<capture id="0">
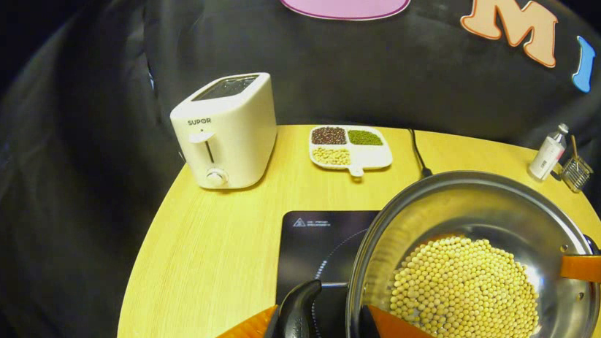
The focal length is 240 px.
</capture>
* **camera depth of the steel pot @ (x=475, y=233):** 18.5 cm
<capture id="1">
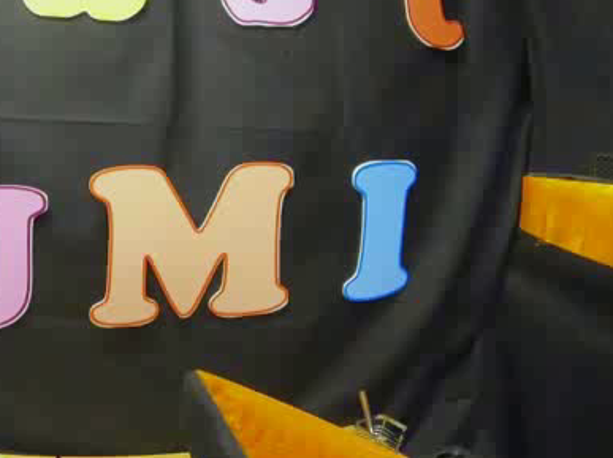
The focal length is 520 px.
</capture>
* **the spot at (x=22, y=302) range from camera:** 73.4 cm
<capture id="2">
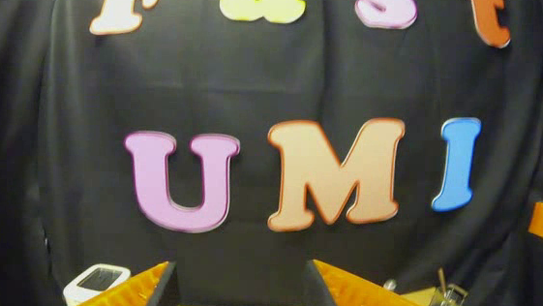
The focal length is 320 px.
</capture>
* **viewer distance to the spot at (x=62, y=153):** 75.0 cm
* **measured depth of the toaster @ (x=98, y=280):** 63.6 cm
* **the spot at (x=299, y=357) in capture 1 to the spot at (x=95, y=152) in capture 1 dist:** 57.5 cm
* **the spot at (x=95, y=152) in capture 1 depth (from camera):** 76.9 cm
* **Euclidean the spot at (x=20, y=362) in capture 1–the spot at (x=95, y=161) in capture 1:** 42.0 cm
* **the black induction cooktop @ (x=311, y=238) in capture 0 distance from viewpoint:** 23.3 cm
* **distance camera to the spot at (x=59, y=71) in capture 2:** 75.1 cm
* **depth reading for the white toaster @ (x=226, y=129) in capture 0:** 29.5 cm
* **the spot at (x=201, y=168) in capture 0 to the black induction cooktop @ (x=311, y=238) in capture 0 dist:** 21.2 cm
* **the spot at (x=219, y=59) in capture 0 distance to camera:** 44.9 cm
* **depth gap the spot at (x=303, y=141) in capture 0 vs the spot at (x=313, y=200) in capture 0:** 13.7 cm
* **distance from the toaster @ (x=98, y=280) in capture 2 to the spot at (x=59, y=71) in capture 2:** 69.9 cm
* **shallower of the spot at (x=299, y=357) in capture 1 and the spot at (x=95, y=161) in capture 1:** the spot at (x=95, y=161) in capture 1
